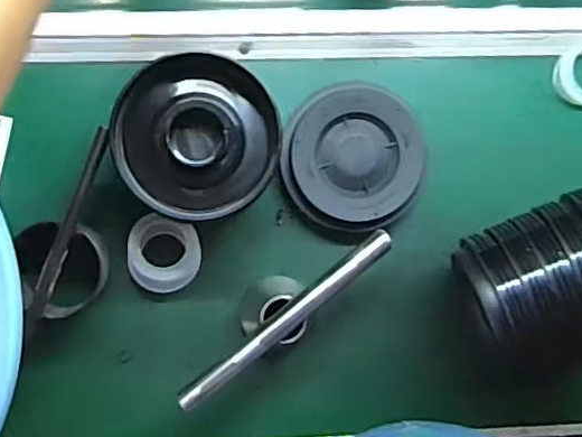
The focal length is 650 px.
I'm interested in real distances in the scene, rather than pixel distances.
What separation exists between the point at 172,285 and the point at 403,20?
577 millimetres

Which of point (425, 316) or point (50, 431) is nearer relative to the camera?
point (50, 431)

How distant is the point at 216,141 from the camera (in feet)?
1.613

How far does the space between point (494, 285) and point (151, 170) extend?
10.25 inches

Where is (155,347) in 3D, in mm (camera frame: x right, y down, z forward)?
(-116, 110, 541)

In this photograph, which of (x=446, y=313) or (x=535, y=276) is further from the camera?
(x=446, y=313)

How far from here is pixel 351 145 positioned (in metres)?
0.543

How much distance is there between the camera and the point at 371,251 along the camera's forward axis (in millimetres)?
503

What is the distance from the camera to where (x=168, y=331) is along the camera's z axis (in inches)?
21.42

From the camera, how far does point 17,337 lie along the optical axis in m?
0.404

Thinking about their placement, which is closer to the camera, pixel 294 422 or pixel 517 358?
pixel 517 358

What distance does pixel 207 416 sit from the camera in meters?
0.552

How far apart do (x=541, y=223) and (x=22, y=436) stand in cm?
42.7

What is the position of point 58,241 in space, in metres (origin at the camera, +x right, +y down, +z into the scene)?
(-0.174, 0.017, 0.474)

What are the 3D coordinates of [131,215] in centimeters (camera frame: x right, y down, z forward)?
(-13.3, -0.2, 53.0)

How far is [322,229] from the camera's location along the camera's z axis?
56.1 cm

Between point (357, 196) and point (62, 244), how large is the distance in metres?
0.240

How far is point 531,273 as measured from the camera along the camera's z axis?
1.530ft

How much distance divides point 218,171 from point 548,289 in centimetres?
24.9

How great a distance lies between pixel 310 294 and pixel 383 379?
0.126m

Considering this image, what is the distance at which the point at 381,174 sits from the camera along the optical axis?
1.790ft
